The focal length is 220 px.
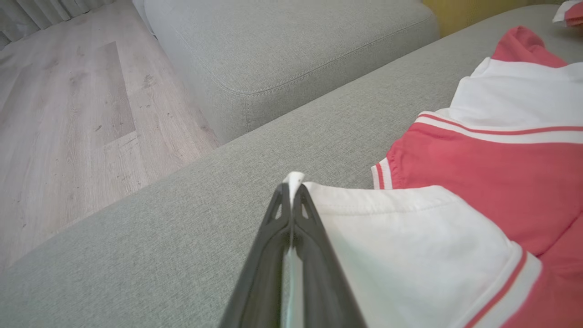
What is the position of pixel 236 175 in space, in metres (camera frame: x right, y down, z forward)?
(-0.054, 0.002, 0.222)

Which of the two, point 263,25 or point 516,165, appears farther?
point 263,25

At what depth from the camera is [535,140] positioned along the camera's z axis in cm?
15.6

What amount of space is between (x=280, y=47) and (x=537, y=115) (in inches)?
14.69

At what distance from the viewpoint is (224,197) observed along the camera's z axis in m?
0.206

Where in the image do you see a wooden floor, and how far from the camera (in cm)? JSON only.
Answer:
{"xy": [68, 114], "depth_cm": 102.6}

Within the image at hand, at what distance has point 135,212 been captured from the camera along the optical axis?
0.216 metres

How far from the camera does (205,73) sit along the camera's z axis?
1.437ft

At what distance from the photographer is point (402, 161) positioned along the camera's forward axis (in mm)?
174

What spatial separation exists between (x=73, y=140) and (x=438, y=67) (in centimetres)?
126.5

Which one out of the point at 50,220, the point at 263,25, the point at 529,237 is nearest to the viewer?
the point at 529,237

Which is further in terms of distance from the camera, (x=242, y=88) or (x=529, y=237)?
(x=242, y=88)

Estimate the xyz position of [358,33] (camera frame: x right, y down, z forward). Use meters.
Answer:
(0.131, -0.272, 0.425)

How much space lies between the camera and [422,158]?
176mm

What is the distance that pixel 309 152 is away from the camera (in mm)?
223

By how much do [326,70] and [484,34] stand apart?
0.255m

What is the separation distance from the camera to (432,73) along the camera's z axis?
0.913 feet

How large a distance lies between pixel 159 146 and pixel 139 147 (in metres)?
0.084
